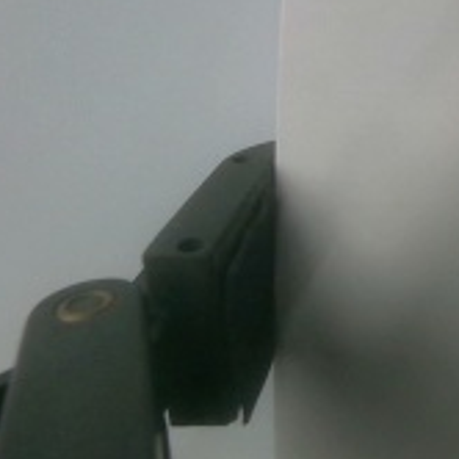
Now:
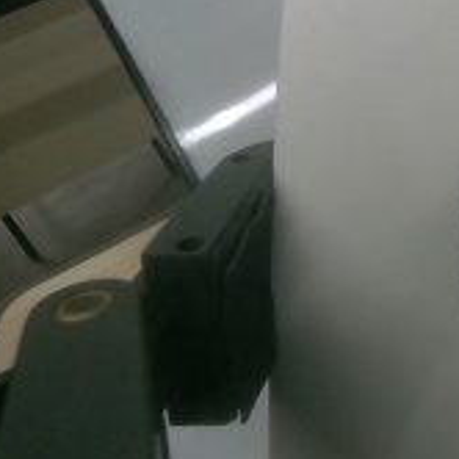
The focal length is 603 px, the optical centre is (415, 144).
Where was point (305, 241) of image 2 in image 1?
moved
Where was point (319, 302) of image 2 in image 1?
moved
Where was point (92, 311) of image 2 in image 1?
on the gripper
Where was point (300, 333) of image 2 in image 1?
moved
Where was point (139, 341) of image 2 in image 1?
on the gripper
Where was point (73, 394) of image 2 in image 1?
on the gripper
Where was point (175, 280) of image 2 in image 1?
on the gripper
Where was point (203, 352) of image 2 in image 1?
on the gripper
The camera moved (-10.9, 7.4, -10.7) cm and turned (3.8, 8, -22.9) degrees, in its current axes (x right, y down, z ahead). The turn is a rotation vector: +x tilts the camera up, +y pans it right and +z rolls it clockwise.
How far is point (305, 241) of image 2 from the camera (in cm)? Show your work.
Match in image 1: it moved, so can't triangulate
Estimated depth ~ 8.7 cm
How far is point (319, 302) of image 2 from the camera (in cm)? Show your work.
Match in image 1: it moved, so can't triangulate
Estimated depth ~ 8.6 cm
